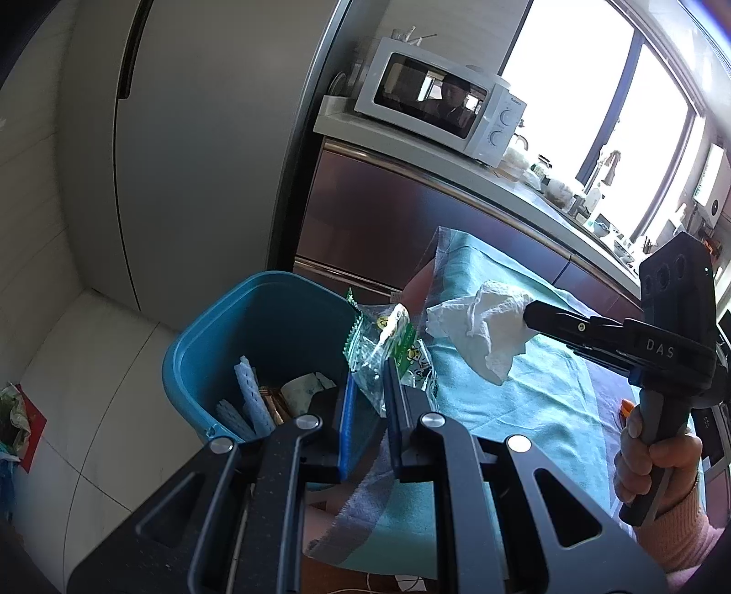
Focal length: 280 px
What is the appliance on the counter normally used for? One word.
Heating
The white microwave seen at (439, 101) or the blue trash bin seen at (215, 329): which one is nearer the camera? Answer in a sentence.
The closer one is the blue trash bin.
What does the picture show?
A gripper holds a clear and green plastic wrapper over a blue bin in a kitchen, while a hand-held gripper on the right holds a crumpled white tissue.
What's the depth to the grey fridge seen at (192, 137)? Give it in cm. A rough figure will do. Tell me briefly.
Roughly 43 centimetres from the viewpoint.
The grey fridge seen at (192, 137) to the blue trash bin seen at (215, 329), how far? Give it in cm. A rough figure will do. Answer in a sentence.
The distance is about 46 centimetres.
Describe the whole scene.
This is a kitchen with a large grey fridge on the left and a counter with a white microwave running along to a bright window. In front are a blue bin with some litter in it and a table covered with a light blue cloth. Two black grippers are in view, one with a plastic wrapper and the other, held by a person's hand, with a crumpled white tissue.
